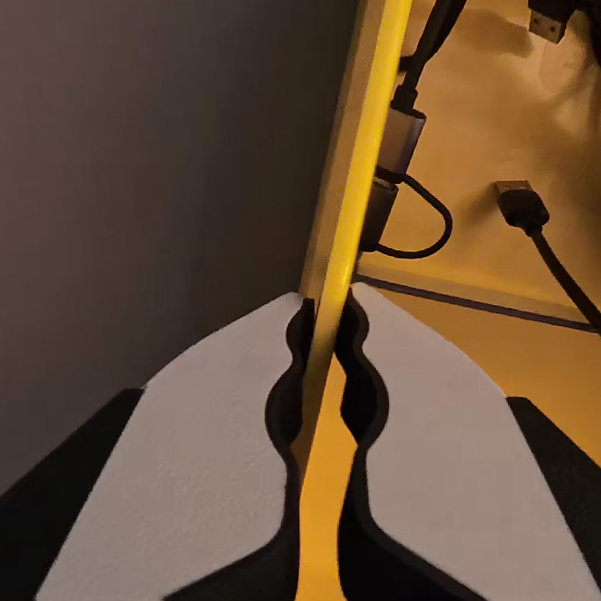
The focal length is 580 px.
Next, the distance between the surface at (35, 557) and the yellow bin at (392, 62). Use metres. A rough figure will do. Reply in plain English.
The surface at (35, 557) and the yellow bin at (392, 62) are 0.10 metres apart.
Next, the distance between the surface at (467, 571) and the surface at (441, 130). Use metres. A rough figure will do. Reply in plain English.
The surface at (467, 571) and the surface at (441, 130) are 0.18 metres apart.
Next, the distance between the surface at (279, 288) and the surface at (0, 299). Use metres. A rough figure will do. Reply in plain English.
The surface at (279, 288) and the surface at (0, 299) are 0.10 metres apart.
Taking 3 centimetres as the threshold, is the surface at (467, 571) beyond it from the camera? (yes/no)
yes
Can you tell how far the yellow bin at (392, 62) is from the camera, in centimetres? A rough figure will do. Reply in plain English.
The camera sees the yellow bin at (392, 62) at a depth of 11 centimetres.
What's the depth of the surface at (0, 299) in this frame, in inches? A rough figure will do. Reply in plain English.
The surface at (0, 299) has a depth from the camera of 8 inches.
